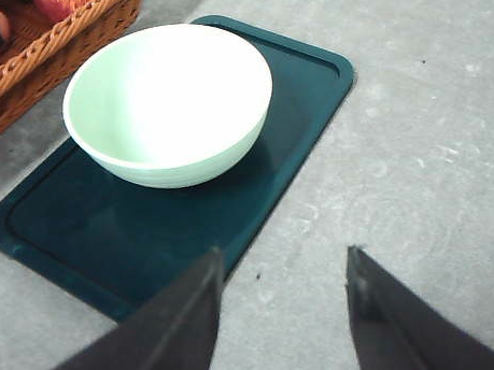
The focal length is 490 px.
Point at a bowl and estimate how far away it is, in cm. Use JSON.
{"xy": [167, 105], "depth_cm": 36.6}
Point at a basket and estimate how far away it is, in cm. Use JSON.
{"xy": [44, 52], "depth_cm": 35.3}
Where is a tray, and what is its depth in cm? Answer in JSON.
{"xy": [112, 239], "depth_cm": 31.5}
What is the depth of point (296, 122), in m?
0.378
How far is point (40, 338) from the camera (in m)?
0.280
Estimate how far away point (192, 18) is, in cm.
46.7
